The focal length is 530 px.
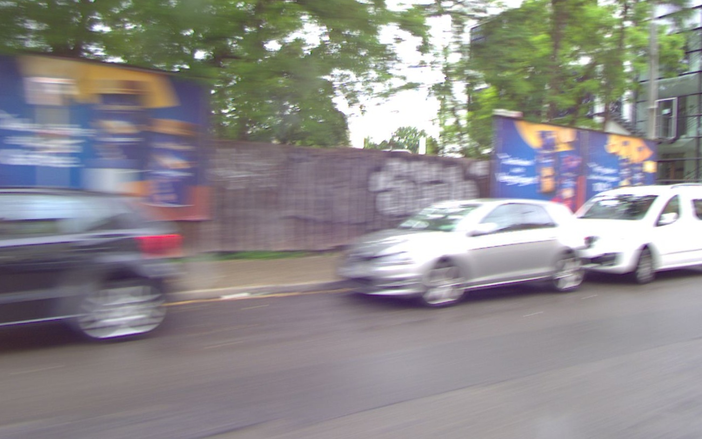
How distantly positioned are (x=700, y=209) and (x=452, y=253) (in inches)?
263

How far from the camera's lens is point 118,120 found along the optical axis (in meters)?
9.05

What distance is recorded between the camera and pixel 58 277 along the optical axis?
4.82 m

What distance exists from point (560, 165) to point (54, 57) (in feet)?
41.7

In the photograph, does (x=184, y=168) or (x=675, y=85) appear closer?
(x=184, y=168)

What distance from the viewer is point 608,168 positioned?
16.4 m

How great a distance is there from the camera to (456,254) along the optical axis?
7.30 m

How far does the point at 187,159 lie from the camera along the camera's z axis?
9.73 m

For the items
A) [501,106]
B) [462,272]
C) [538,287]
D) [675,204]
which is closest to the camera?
[462,272]

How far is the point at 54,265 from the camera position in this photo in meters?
4.75

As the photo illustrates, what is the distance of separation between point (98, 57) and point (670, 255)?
11627 millimetres

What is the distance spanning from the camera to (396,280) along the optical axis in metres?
6.93

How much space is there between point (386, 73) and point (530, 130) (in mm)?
6500

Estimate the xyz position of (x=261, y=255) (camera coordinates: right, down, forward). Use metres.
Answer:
(-1.68, 0.66, 10.03)

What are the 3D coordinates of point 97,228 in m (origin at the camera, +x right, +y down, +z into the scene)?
(-2.44, 0.08, 5.13)

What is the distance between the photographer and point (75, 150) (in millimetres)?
8774

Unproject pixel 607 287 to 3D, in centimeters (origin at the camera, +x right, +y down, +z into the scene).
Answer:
(398, 102, 829)

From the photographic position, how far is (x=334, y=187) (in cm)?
1136

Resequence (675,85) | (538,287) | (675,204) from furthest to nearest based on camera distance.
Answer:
(675,85) → (675,204) → (538,287)

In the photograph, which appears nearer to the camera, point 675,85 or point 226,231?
point 226,231

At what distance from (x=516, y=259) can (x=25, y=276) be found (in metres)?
6.18

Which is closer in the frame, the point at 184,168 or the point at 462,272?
the point at 462,272

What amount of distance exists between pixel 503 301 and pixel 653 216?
4.41 meters
